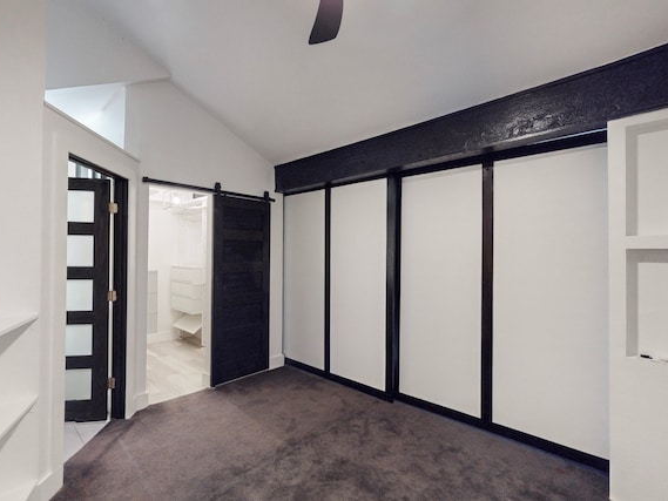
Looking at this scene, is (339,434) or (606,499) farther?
(339,434)

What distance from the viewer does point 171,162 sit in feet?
10.3

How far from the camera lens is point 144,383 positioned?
9.77 feet

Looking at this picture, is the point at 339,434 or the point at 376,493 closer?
the point at 376,493

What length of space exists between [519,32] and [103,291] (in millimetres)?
3479

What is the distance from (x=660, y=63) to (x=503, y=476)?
256 cm

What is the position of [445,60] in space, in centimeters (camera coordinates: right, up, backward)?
(73, 125, -220)

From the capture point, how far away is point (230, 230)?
360cm

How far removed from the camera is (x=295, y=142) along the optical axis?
11.5 feet

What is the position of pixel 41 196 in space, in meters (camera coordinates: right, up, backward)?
(-1.65, 0.30, -1.78)

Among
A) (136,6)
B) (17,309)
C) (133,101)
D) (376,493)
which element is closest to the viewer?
(17,309)

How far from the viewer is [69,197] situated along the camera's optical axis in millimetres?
2641

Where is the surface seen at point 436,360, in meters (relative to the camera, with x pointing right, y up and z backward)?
(0.92, -1.00, -3.01)

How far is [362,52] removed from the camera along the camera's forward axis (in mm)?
2290

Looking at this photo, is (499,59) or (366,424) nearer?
(499,59)

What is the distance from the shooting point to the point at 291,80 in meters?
2.71

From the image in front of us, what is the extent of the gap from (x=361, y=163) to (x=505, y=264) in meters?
1.57

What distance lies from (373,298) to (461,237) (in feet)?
3.45

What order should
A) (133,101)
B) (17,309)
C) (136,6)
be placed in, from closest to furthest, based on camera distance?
1. (17,309)
2. (136,6)
3. (133,101)

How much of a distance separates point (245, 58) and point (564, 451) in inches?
149

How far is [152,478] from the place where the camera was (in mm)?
2048

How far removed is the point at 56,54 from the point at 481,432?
4.60m

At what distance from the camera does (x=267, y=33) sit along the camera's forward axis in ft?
7.73
